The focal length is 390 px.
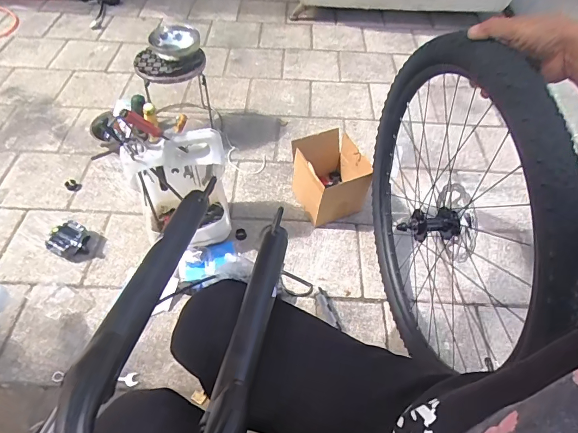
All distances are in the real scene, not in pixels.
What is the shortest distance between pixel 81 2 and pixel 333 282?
169.6 centimetres

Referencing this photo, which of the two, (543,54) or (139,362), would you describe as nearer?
(543,54)

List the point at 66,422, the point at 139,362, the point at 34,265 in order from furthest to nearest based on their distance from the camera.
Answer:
the point at 34,265 > the point at 139,362 > the point at 66,422

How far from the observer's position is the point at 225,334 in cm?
51.8

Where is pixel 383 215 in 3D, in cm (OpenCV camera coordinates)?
(25.7, -0.4, 104.3)

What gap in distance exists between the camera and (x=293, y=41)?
1681mm

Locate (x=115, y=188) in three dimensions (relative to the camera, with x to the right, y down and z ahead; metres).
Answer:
(-0.548, -0.088, 1.215)

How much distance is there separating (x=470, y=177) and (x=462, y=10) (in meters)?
0.72

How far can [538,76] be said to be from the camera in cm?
49.9

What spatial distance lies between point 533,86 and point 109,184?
114.7cm

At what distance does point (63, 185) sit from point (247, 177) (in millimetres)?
568

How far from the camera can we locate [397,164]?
96.7 cm

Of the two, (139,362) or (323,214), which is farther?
(323,214)

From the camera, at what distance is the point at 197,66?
1148mm

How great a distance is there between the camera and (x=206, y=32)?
168.1 cm

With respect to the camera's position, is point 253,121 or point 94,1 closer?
point 253,121

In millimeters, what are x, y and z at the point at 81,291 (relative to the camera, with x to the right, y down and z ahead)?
(-538, 195, 999)

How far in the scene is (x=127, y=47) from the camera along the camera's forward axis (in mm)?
1535

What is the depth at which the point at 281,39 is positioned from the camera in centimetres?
166.4

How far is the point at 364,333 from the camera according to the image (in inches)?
38.71

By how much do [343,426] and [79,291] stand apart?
32.25 inches

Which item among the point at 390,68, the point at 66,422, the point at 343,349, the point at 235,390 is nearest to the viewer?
the point at 66,422

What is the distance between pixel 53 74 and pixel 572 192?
1.71 metres
